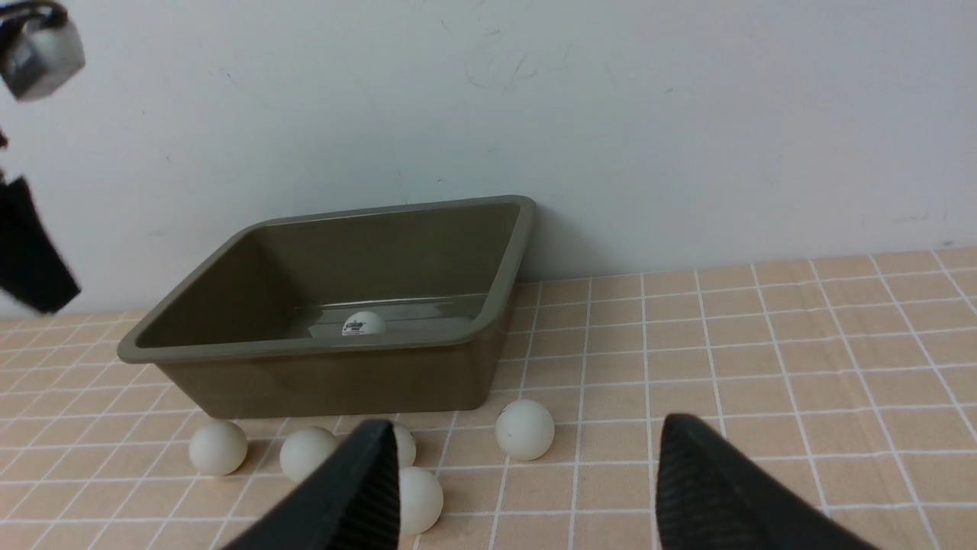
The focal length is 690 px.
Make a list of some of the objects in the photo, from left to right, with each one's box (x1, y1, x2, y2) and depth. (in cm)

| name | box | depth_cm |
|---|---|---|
| brown bin | [118, 196, 535, 419] | 67.6 |
| white ball | [189, 420, 247, 477] | 50.3 |
| white ball | [342, 312, 386, 336] | 59.7 |
| white ball | [399, 467, 443, 535] | 41.8 |
| white ball | [495, 400, 555, 461] | 44.9 |

